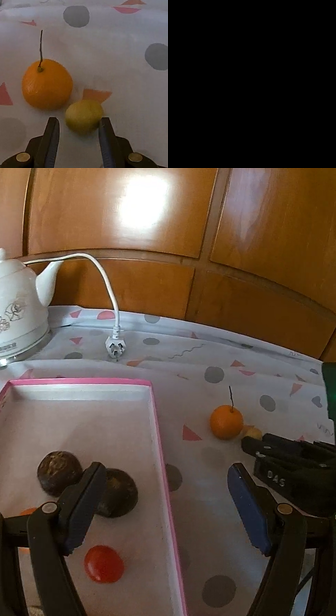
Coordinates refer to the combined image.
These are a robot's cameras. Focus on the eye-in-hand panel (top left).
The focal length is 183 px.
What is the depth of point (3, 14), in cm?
21.6
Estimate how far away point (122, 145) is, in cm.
8.7
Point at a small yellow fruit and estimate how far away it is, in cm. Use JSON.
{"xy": [84, 116], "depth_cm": 12.1}
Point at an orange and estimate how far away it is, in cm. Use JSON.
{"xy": [47, 84], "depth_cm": 12.7}
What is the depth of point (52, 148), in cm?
9.1
